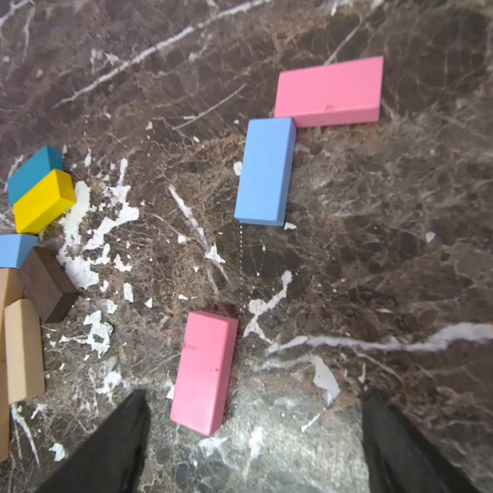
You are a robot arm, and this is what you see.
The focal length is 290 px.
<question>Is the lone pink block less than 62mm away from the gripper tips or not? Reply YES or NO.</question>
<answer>NO</answer>
